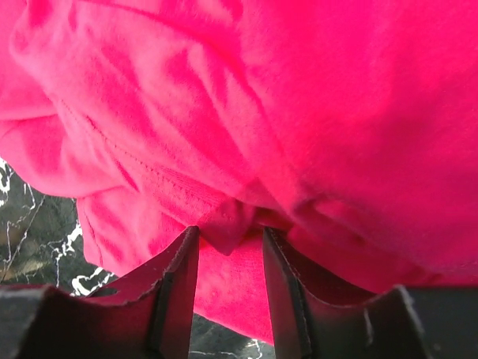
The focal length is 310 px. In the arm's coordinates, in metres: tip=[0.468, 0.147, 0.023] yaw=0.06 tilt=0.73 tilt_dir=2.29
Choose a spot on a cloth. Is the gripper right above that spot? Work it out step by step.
Cloth: at (321, 122)
Where the gripper would land: (230, 233)
Error right in the image ~ 0.046 m
Error up in the image ~ 0.056 m
Image right, in the arm's axes = (cos(yaw), sin(yaw)) = (cos(0.06), sin(0.06)) = (0.998, 0.060)
Image up, in the arm's axes = (-sin(yaw), cos(yaw)) = (-0.060, 0.998)
Move = error right * image right + error up * image up = 0.046 * (0.998, 0.060) + 0.056 * (-0.060, 0.998) = (0.043, 0.059) m
Goal = tip + move = (0.468, 0.147) + (0.043, 0.059) = (0.511, 0.206) m
Distance to move = sqrt(0.043**2 + 0.059**2) = 0.073 m
Lined up (within 0.02 m)? 0.073 >= 0.02, so no
